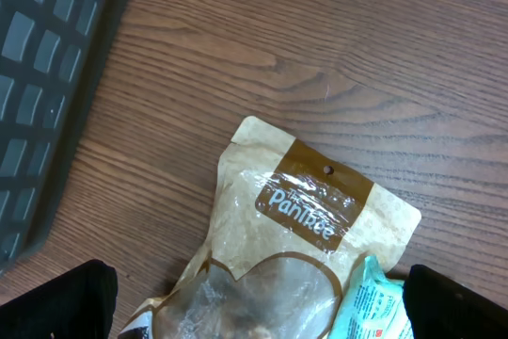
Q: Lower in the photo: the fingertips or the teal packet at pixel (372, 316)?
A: the teal packet at pixel (372, 316)
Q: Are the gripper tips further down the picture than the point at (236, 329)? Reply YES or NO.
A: NO
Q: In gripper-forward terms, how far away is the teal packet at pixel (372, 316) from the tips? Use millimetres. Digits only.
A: 70
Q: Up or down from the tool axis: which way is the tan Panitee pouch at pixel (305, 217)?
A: down
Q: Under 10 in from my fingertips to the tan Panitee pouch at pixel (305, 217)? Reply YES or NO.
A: YES
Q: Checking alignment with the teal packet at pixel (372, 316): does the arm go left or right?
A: right
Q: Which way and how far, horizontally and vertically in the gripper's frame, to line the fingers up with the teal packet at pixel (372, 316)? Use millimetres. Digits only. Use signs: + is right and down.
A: (78, 107)
